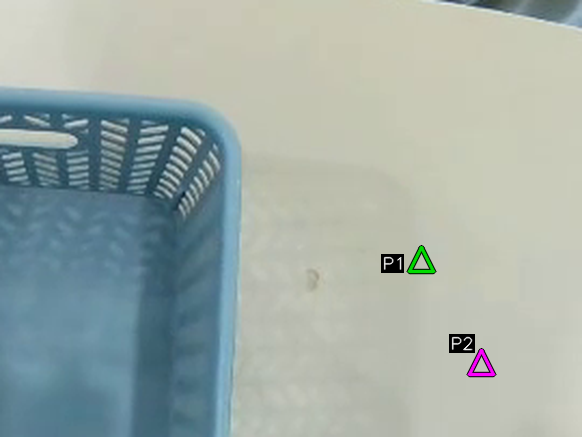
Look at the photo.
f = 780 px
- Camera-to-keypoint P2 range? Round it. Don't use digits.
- Forty-seven centimetres
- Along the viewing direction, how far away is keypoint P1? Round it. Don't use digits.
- Forty-seven centimetres
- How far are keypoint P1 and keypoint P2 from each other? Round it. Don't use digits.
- Seven centimetres
